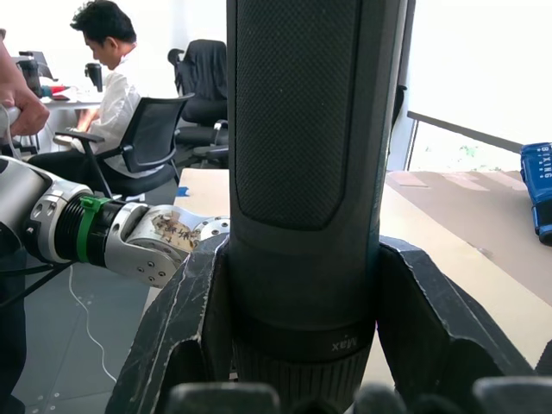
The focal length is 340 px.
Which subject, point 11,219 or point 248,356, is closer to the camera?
point 248,356

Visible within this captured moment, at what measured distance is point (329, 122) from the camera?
0.199ft

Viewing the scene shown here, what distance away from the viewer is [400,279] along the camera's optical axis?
0.073 meters

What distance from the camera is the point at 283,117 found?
0.062m

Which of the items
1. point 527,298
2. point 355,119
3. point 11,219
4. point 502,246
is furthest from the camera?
point 502,246

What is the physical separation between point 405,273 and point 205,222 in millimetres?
224

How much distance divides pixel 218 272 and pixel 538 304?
0.382m

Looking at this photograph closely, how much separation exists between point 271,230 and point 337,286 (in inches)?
0.75

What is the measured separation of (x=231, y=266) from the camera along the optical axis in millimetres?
80

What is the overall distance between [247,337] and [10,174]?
287mm

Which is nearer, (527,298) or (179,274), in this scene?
(179,274)

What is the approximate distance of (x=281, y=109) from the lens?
0.061 metres

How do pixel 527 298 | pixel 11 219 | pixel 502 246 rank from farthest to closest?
pixel 502 246 > pixel 527 298 > pixel 11 219

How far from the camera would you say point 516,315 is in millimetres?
312

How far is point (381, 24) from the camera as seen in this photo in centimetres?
5.7

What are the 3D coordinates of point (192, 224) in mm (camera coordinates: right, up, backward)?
(-68, -16, -273)

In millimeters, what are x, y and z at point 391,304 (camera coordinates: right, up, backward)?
(26, -23, -77)

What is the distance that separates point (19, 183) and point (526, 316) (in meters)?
0.460

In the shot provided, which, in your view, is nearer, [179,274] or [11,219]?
[179,274]

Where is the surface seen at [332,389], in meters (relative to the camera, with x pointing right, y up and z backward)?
(0.013, -0.045, -0.081)

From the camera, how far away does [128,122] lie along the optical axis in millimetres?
1487

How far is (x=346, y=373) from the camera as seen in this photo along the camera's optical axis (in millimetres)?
80

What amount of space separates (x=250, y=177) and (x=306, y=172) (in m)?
0.012
